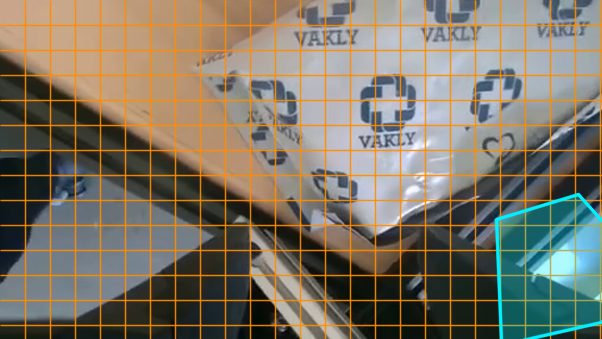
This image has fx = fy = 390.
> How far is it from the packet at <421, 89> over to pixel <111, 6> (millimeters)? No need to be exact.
136
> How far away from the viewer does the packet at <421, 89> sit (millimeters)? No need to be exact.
153
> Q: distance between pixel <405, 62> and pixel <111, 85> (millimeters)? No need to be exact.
132
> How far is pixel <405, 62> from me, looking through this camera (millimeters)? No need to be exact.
149
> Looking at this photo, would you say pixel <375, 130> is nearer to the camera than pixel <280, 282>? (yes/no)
Yes.
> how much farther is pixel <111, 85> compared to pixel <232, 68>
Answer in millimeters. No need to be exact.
29
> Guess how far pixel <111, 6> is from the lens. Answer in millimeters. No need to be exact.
166
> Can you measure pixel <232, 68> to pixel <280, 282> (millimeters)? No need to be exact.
110
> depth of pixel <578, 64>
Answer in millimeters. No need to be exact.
168
